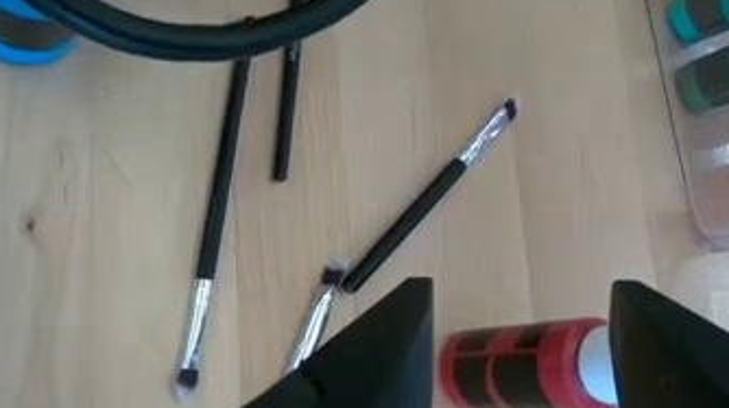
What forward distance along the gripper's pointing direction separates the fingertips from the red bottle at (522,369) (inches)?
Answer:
4.8 in ahead.
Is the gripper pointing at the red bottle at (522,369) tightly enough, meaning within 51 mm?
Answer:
no
